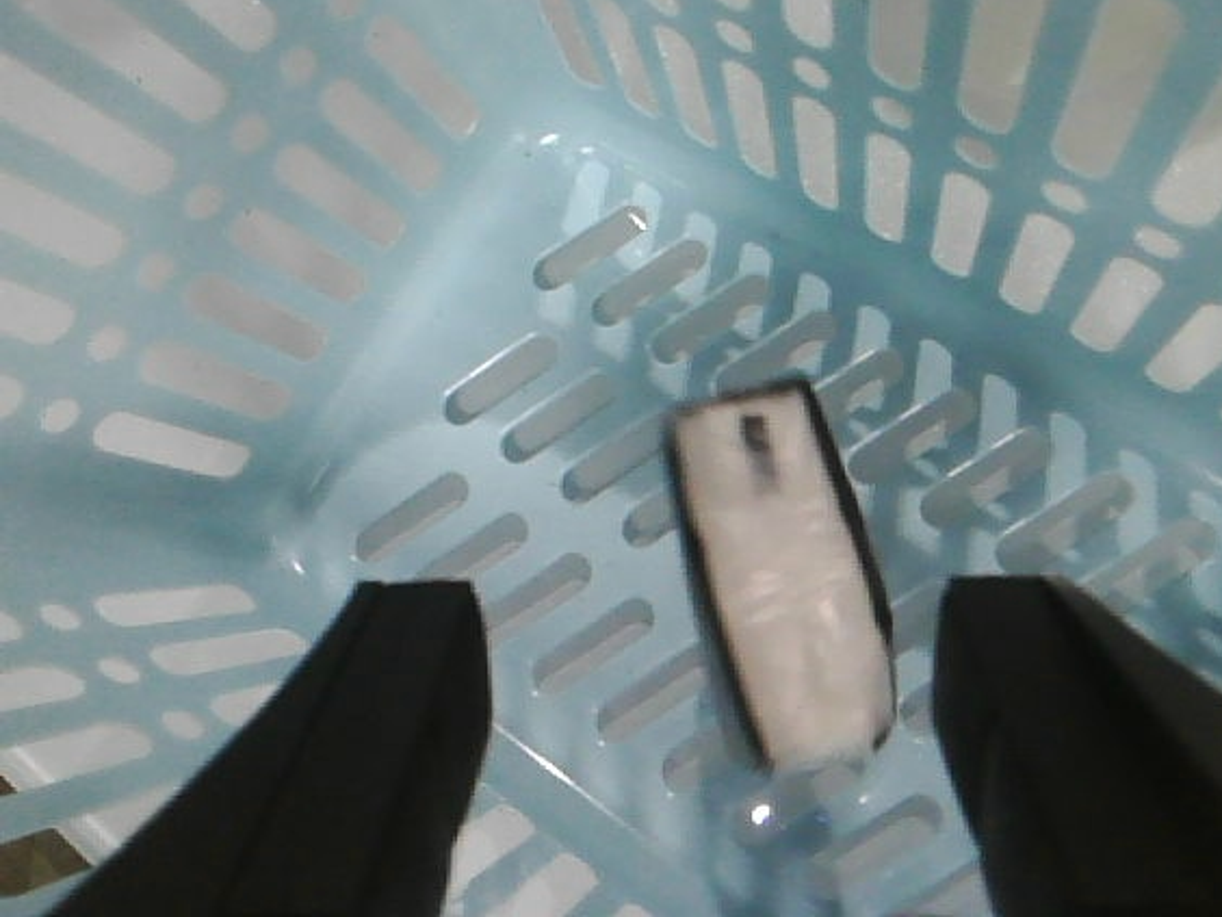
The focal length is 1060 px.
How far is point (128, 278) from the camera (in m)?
0.24
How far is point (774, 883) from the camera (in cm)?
26.9
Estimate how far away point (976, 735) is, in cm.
9.9
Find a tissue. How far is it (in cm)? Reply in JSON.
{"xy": [781, 573], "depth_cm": 17.9}
